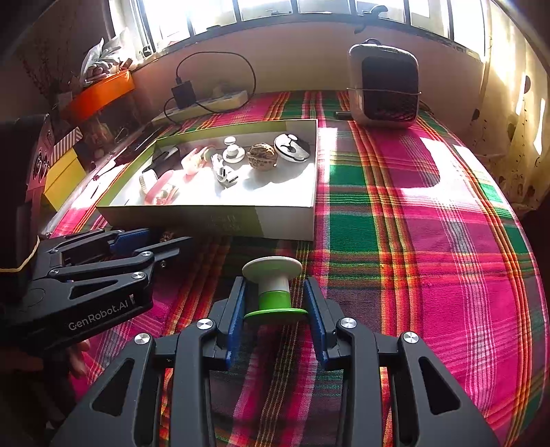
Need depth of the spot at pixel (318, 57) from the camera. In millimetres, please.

376 millimetres

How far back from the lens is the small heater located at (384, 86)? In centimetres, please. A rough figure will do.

21 centimetres

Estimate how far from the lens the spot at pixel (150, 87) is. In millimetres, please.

469 millimetres

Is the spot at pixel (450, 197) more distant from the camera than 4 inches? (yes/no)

yes

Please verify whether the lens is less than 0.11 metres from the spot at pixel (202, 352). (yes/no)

yes

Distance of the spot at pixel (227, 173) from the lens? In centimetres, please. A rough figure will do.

22 centimetres

